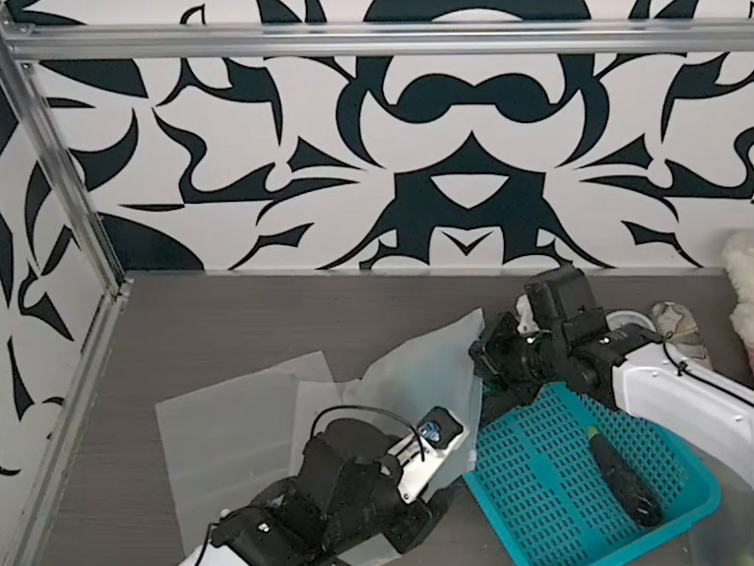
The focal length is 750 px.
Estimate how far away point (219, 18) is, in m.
0.93
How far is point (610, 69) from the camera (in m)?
1.00
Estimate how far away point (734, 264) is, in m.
1.11
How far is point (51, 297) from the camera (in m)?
1.08
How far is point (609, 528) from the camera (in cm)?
94.2
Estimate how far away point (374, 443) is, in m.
0.63
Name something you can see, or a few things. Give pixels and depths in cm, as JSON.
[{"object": "dark eggplant five", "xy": [637, 495], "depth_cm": 93.1}]
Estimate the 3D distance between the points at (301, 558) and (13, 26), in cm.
77.6
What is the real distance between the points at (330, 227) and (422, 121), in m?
0.24
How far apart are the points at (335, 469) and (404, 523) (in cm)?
15.5
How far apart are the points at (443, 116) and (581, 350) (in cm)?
48.7
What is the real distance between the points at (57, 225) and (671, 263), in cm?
97.5
